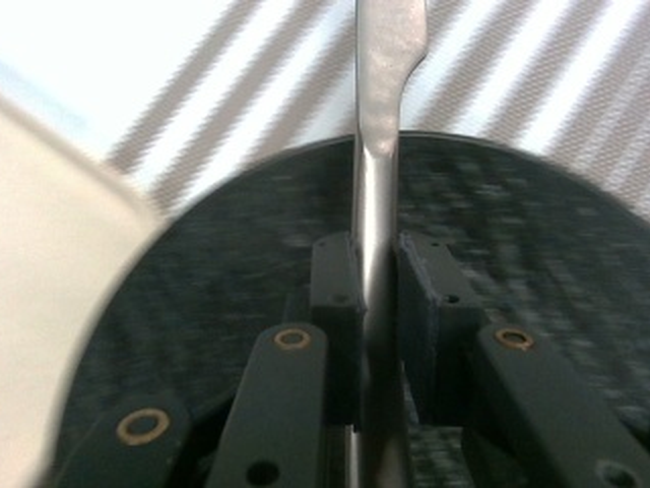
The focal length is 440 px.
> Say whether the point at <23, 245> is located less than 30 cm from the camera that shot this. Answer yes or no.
yes
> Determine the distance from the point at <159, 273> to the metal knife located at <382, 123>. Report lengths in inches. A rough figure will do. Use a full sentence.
The point at <159, 273> and the metal knife located at <382, 123> sit about 3 in from each other.
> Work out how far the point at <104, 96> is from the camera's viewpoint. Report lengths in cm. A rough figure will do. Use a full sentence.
The z-distance from the camera to the point at <104, 96> is 17 cm.
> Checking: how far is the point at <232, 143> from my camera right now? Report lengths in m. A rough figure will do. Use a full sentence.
The distance between the lens and the point at <232, 143> is 0.17 m.
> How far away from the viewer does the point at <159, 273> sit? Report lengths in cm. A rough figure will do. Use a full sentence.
The distance from the camera to the point at <159, 273> is 14 cm.
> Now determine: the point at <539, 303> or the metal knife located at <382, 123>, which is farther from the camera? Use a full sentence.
Of the point at <539, 303> and the metal knife located at <382, 123>, the one with the larger depth is the point at <539, 303>.
